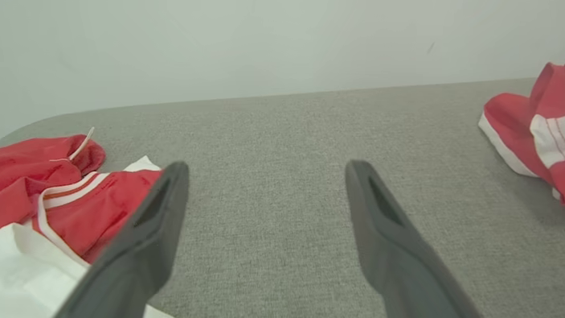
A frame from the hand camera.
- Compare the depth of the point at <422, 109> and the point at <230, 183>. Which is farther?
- the point at <422, 109>
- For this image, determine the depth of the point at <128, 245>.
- 3.1 inches
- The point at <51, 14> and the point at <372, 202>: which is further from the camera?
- the point at <51, 14>
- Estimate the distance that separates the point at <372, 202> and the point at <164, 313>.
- 6.2 inches
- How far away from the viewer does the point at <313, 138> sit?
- 14.5 inches
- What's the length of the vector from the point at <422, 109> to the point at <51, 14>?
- 21.7 inches
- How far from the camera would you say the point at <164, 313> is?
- 8.1 inches
